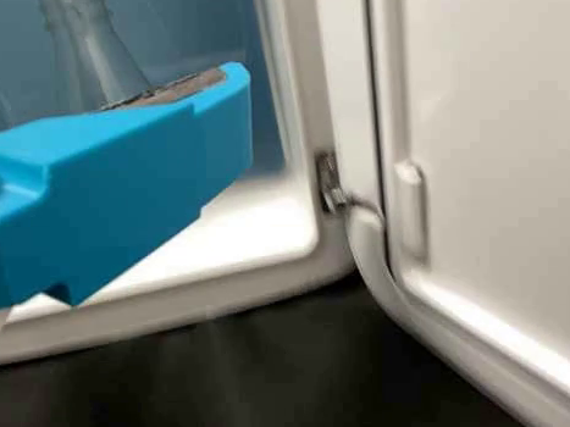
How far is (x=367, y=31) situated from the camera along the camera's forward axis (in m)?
0.184

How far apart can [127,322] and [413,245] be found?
148mm

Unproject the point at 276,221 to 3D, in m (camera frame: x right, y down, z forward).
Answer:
(-0.005, 0.004, 0.288)

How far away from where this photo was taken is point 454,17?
15.7 cm

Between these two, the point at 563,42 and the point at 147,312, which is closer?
the point at 563,42

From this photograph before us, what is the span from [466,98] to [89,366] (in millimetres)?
212

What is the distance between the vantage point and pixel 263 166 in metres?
0.329

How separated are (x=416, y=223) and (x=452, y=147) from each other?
0.037 meters

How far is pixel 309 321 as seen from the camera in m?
0.264

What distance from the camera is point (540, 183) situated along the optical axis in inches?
6.17

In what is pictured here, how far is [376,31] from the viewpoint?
18.0 centimetres

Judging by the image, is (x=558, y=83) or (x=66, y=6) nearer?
(x=558, y=83)

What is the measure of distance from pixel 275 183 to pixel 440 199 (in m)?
0.139

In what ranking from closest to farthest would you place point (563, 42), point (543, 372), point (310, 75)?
point (563, 42)
point (543, 372)
point (310, 75)

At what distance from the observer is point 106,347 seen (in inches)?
10.70

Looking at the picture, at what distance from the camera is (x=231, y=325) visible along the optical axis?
0.886ft

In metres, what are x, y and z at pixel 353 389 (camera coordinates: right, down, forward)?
(0.028, 0.073, 0.228)

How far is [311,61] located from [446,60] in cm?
6.7

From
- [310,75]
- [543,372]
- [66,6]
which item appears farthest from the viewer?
[66,6]

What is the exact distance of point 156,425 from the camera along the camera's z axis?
0.749 ft

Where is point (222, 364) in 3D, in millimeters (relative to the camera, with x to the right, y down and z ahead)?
(-29, 70, 250)

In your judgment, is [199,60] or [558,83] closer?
[558,83]

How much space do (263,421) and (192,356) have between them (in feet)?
0.172
